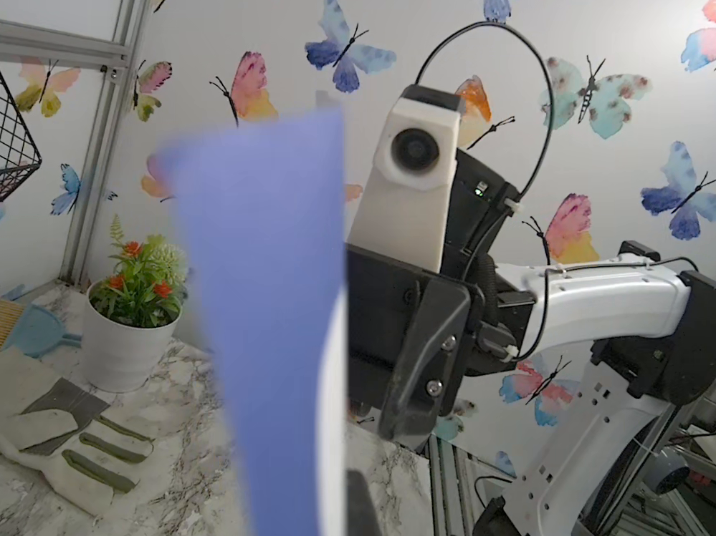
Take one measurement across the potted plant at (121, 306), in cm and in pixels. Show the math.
True size ≈ 12.6 cm
Endpoints: (88, 296), (175, 324)
Size in the image = √((175 − 88)² + (324 − 296)²) = 91 px
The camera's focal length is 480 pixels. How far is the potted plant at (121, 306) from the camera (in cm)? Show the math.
Distance = focal length × true size / size in the image = 480 × 12.6 / 91 = 66.5 cm
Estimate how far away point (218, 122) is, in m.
0.821
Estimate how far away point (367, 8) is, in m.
0.744
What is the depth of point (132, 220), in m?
0.893
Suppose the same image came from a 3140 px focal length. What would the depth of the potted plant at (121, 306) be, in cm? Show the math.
Distance = focal length × true size / size in the image = 3140 × 12.6 / 91 = 434.8 cm
